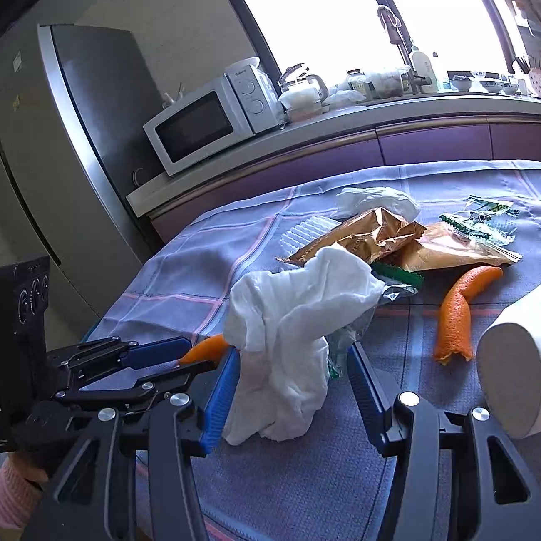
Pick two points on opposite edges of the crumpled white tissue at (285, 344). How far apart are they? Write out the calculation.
Physical span ≈ 5.7 cm
Endpoints: (226, 313), (327, 367)
Span in pixels = sqrt((327 - 226)^2 + (367 - 313)^2) = 115 px
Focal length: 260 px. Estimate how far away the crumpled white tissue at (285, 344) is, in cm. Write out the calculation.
Depth = focal length * physical span / span in pixels = 260 * 5.7 / 115 = 12.9 cm
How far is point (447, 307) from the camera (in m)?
0.119
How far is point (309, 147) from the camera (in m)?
0.545
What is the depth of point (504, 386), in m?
0.074
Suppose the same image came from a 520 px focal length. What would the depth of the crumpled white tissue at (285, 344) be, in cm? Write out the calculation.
Depth = focal length * physical span / span in pixels = 520 * 5.7 / 115 = 25.8 cm
